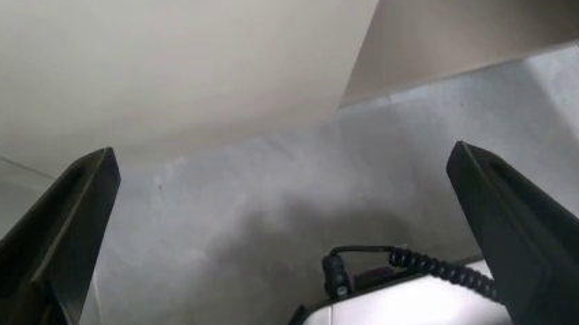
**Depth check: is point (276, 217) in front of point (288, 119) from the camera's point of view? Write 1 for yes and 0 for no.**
0

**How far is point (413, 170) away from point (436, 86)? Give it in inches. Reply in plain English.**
5.7 in or so.

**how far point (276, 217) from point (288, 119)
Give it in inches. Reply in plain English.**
Looks like 7.4 in.

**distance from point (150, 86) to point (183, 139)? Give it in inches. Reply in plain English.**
Close to 7.1 in.

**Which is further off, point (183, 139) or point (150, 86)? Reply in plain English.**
The more distant is point (183, 139).

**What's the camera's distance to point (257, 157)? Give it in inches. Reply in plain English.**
It's about 28.7 in away.

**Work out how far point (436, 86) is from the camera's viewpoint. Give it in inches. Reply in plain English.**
30.2 in from the camera.

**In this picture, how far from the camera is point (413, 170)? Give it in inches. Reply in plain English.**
Approximately 29.6 in.

